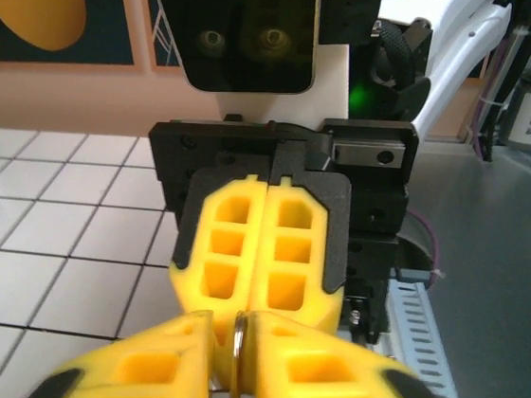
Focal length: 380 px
- How far should the end effector advance along its axis to be level with the perforated aluminium rail @ (411, 342)? Give it in cm.
= 20.4
- is the gripper right of the perforated aluminium rail @ (411, 342)
Write 1 for yes and 0 for no.
= 0
- Vertically, in the gripper's view, how far is the perforated aluminium rail @ (411, 342) from the jaws' center line? Give it in cm. Positive means down.
= +23.2
